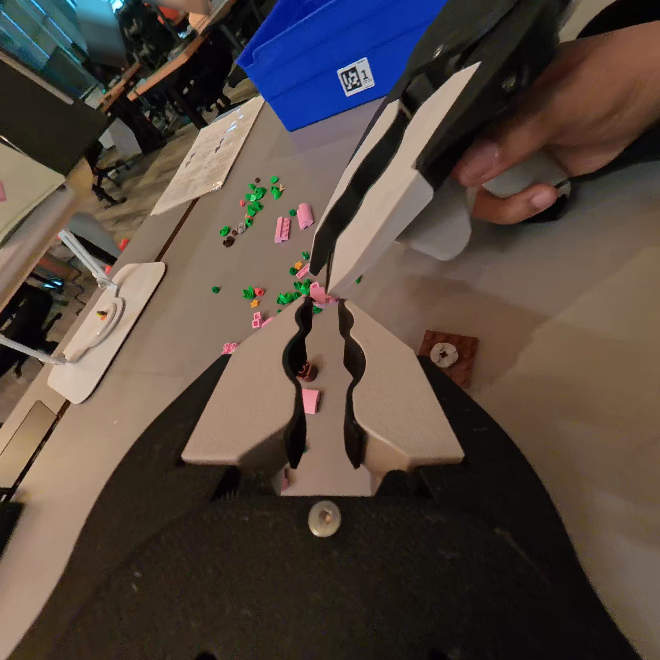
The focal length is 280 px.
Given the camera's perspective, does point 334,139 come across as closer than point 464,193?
No

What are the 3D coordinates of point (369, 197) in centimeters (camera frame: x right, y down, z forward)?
(1.8, -5.9, 12.3)

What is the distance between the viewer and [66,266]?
3.201 metres

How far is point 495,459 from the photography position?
0.211 feet

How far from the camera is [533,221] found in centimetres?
18.9

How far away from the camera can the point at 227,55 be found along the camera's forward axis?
2122 millimetres

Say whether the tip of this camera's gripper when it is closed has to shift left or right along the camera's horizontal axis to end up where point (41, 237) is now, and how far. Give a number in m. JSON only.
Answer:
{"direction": "left", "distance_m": 0.313}

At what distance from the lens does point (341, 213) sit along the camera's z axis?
0.157m

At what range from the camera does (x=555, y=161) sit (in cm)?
14.7

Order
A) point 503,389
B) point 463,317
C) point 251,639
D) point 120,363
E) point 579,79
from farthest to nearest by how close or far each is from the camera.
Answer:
1. point 120,363
2. point 463,317
3. point 503,389
4. point 579,79
5. point 251,639

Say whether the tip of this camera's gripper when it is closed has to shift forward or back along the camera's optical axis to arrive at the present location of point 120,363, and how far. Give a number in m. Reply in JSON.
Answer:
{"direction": "forward", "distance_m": 0.212}

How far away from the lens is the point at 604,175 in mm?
182

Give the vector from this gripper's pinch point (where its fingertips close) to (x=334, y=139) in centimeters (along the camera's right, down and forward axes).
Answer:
(0.6, -23.7, 21.3)

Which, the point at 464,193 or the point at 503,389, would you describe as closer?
the point at 464,193

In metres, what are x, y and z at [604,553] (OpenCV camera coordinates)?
(0.112, 0.091, 0.113)

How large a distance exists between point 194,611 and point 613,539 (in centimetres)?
16.1

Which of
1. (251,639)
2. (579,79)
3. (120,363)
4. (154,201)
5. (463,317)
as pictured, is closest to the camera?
(251,639)

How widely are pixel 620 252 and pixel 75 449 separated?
0.523 meters

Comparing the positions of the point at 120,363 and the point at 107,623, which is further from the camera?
the point at 120,363

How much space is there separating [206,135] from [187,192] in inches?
8.29

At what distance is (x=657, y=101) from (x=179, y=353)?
1.254ft

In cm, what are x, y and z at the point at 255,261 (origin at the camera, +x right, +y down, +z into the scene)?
(-8.7, -8.0, 32.4)

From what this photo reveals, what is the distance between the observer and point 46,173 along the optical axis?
1.003ft

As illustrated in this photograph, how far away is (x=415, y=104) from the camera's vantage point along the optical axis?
145mm

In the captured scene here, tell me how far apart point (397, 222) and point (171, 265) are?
1.355ft

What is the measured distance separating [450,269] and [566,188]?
0.079m

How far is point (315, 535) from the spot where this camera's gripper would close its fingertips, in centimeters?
11.6
